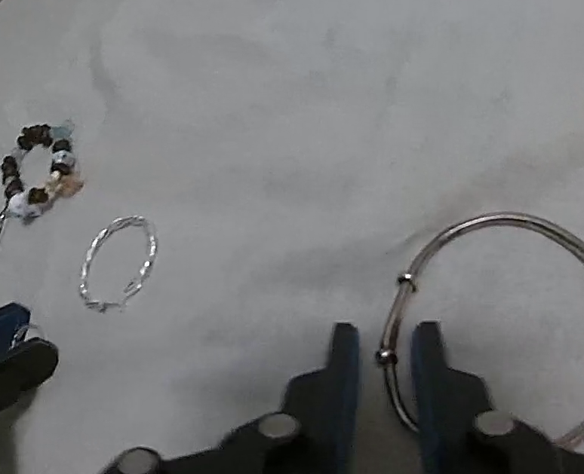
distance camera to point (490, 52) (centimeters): 14
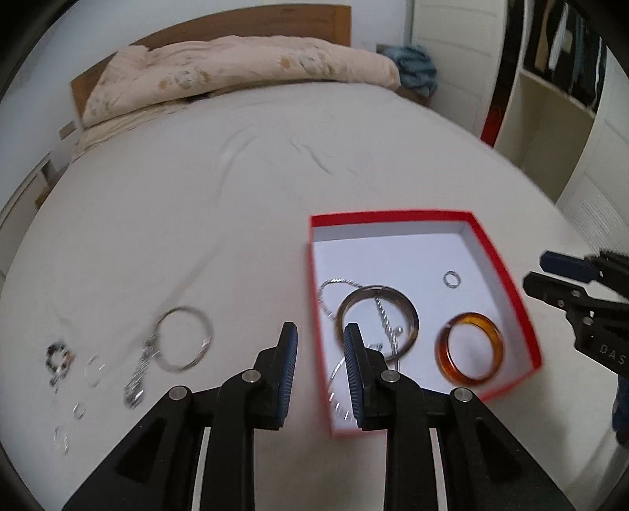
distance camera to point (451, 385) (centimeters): 17
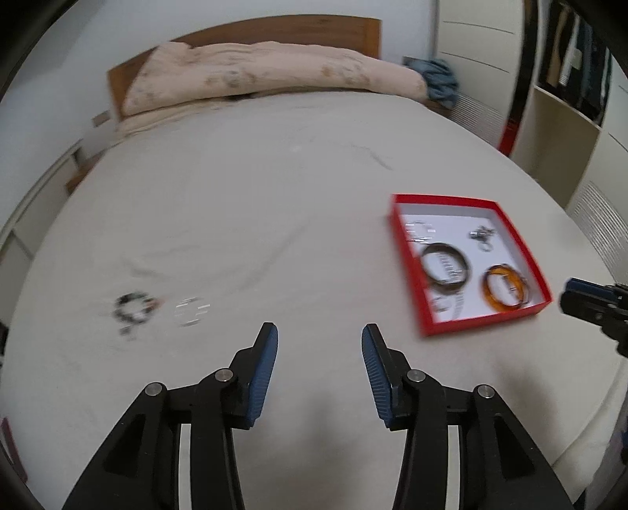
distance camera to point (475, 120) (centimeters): 106
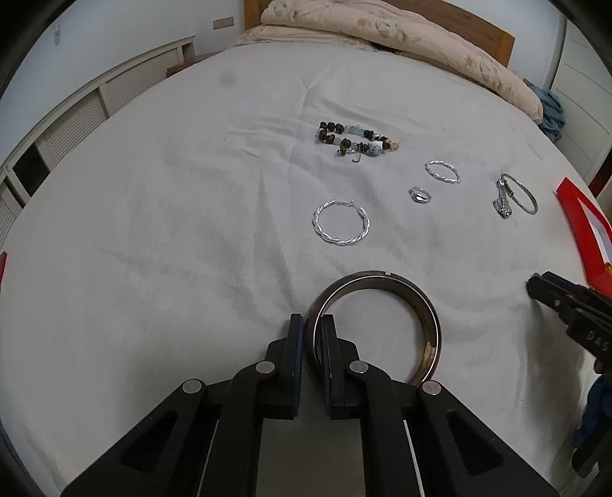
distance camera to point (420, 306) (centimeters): 13
